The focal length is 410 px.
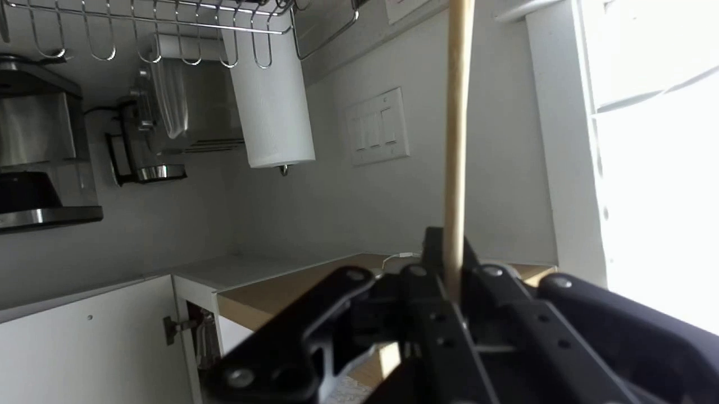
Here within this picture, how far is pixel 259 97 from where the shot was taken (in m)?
0.669

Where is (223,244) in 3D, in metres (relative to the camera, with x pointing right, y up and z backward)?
(-0.481, -0.143, -1.422)

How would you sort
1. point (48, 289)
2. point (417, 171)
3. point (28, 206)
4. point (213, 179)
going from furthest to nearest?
1. point (213, 179)
2. point (48, 289)
3. point (28, 206)
4. point (417, 171)

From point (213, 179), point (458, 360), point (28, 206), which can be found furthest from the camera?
point (213, 179)

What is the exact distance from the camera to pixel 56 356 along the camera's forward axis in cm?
75.6

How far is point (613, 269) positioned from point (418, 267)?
1.573ft

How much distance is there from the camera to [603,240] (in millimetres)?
501

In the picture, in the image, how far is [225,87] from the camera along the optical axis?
987 mm

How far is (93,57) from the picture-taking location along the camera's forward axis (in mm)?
861

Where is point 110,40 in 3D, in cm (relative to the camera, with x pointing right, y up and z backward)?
(-48.4, 31.4, -79.3)

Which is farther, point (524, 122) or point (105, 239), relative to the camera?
point (105, 239)

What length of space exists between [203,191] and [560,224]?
115.5 centimetres

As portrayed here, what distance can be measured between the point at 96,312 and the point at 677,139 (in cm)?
99.1

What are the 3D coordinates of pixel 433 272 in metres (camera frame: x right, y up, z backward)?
(0.022, -0.021, -0.125)

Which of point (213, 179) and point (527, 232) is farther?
point (213, 179)

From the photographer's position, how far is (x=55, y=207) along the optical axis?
839 millimetres

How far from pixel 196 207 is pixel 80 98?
18.48 inches

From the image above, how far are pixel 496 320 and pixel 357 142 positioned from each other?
755 millimetres

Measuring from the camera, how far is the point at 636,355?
0.332 ft

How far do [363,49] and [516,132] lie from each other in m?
0.355

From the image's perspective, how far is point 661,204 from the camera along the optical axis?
46.5 cm

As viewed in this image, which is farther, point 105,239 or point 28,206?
point 105,239

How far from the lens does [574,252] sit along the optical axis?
0.530 metres
